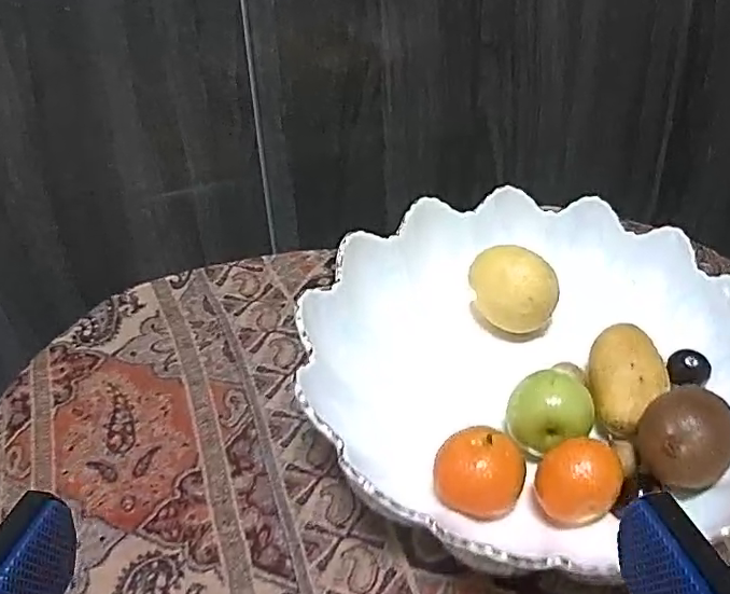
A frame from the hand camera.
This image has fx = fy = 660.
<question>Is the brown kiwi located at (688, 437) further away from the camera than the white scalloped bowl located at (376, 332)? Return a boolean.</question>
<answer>false</answer>
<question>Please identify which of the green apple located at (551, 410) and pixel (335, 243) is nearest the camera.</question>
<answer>the green apple located at (551, 410)</answer>
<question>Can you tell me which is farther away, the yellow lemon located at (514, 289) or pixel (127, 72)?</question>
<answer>pixel (127, 72)</answer>
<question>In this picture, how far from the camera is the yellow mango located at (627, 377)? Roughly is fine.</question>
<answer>35 cm</answer>
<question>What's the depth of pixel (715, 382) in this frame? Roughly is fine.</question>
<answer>36 cm</answer>
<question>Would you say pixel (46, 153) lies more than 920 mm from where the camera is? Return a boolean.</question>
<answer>false</answer>
